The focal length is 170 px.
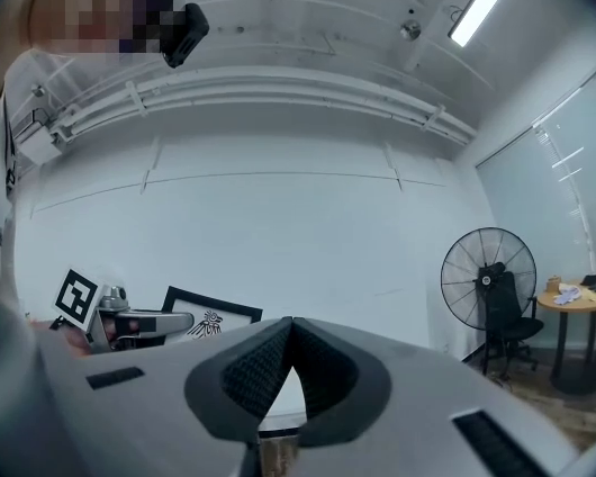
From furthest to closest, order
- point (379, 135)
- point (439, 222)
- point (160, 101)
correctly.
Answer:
point (379, 135) → point (439, 222) → point (160, 101)

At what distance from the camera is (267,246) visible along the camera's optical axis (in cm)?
125.3

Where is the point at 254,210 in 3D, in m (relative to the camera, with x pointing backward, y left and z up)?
(-1.305, 0.341, 0.218)

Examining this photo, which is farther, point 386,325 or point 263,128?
point 263,128

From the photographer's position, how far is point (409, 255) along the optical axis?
144.4 cm

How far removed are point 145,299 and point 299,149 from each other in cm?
187.6

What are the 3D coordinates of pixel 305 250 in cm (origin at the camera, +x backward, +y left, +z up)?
(-129.5, -5.6, -9.0)

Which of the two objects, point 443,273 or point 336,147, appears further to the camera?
point 336,147

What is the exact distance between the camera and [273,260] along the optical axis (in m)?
1.24

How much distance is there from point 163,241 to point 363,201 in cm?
174.4

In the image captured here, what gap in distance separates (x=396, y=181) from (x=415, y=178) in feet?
1.15

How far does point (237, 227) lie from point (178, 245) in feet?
1.62

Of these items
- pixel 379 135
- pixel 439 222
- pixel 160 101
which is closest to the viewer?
pixel 160 101

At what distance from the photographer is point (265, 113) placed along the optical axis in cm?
162.4

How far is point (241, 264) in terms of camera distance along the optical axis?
1.19 metres

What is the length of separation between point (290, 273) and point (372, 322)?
778 mm

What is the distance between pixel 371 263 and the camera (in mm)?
1358

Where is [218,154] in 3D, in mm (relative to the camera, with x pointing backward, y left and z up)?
(-1388, 729, 777)

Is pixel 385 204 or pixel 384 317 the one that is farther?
pixel 385 204

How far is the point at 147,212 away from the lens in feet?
3.78

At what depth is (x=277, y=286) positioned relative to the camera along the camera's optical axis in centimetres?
119.5

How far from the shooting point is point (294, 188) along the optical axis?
141.2 cm

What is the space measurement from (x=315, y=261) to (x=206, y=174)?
3.881 ft
